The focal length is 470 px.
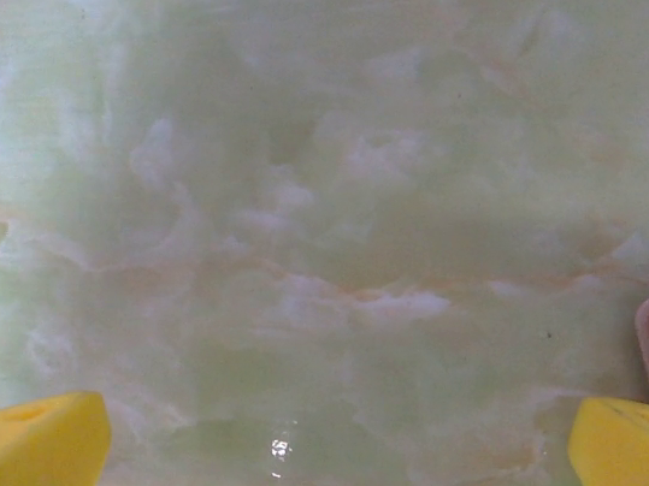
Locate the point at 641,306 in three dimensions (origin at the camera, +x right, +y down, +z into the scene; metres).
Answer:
(0.061, 0.012, 0.089)

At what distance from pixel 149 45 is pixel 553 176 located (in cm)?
9.0

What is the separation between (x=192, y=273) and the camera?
0.105 meters

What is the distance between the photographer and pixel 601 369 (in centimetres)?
9.1

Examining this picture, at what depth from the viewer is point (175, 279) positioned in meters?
0.106

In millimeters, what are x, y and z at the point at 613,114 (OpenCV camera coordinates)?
(56, -25, 89)

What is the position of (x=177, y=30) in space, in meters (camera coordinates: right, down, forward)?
(-0.032, -0.047, 0.104)

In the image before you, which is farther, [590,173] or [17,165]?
[17,165]

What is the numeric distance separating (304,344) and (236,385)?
0.71 inches

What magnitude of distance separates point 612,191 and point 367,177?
0.048 metres

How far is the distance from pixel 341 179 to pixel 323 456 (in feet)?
0.194

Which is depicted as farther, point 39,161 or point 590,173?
point 39,161

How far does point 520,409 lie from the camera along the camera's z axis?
3.69 inches

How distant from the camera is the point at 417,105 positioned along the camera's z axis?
95 mm

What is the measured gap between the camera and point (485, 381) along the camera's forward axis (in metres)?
0.095

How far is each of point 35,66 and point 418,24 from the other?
0.288ft

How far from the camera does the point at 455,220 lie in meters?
0.095

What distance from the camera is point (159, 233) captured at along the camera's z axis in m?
0.106

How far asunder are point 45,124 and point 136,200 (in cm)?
2.9

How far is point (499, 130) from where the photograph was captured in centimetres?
9.3

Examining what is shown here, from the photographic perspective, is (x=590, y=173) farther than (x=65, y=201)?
No
